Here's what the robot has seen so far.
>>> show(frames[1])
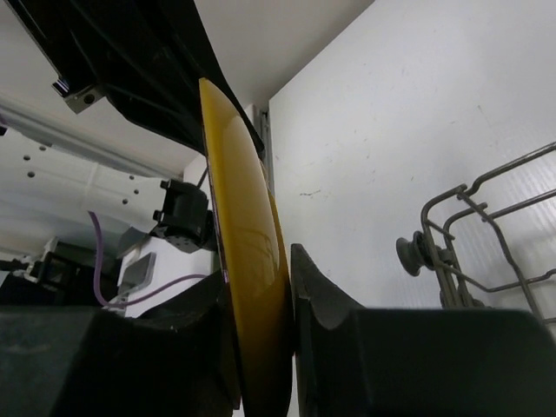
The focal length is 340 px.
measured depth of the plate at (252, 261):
0.087 meters
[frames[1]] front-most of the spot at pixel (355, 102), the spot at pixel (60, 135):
The spot at pixel (355, 102)
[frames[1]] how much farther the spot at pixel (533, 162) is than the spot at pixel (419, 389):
0.248 meters
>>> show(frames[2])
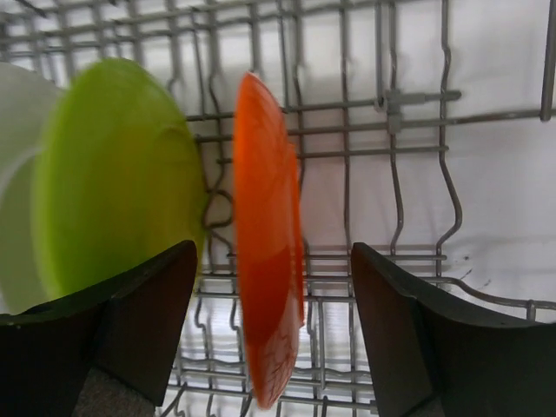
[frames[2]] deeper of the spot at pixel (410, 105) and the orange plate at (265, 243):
The spot at pixel (410, 105)
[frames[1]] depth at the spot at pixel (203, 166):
0.772 meters
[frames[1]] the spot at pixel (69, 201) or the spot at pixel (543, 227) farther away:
The spot at pixel (69, 201)
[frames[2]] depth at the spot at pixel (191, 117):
0.240 meters
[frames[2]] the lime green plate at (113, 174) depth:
0.124 meters
